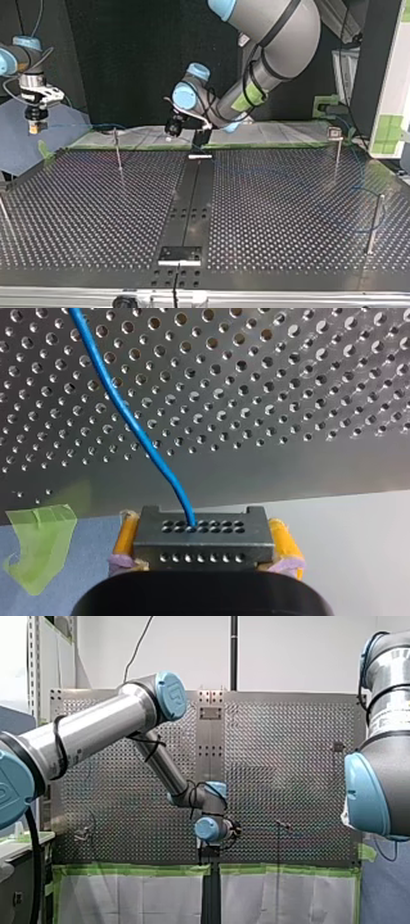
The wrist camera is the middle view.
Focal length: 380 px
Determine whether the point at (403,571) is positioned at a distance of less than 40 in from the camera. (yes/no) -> Yes.
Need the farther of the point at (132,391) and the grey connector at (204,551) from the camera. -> The point at (132,391).
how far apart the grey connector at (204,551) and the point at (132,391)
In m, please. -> Approximately 0.236 m.
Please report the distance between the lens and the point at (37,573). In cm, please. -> Approximately 36.7 cm.
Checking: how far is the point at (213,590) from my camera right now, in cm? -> Approximately 8.2 cm.
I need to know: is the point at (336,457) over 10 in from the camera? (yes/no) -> Yes.
